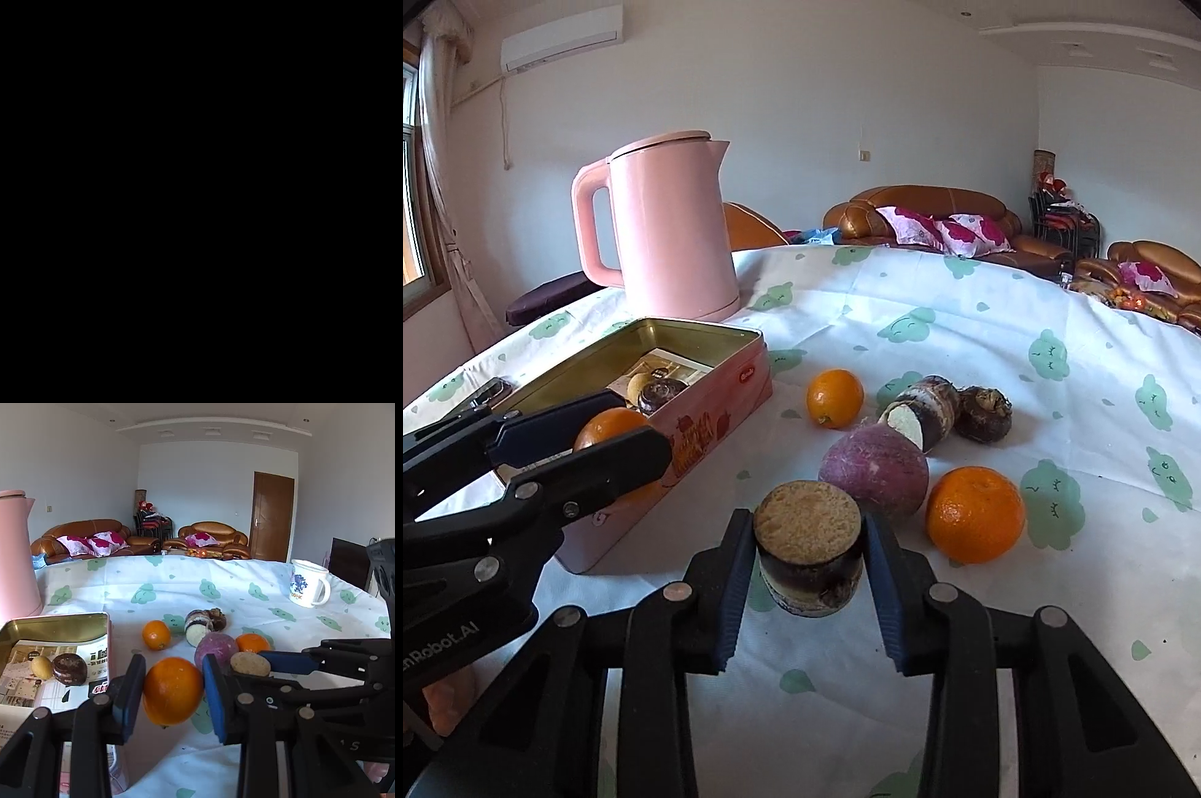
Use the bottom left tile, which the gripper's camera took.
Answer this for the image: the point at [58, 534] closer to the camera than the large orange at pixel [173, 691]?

no

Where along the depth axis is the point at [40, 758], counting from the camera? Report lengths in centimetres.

3.5

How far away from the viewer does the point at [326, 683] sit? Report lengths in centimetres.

21.3

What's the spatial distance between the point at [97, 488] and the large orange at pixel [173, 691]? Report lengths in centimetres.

387.7

